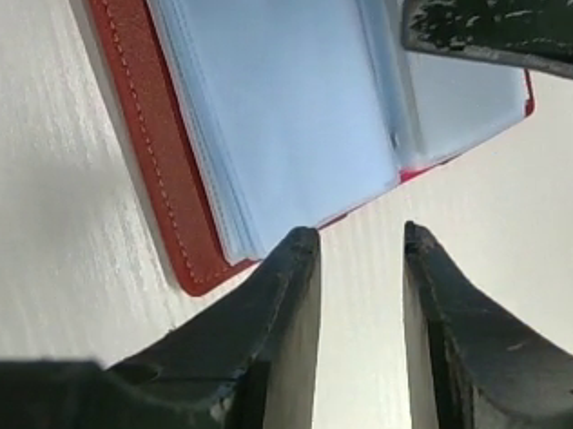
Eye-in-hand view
range the surface at x=474, y=11 to the card holder @ x=256, y=44: 70 mm
the surface at x=31, y=290 camera depth: 176 mm
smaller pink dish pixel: not in the image
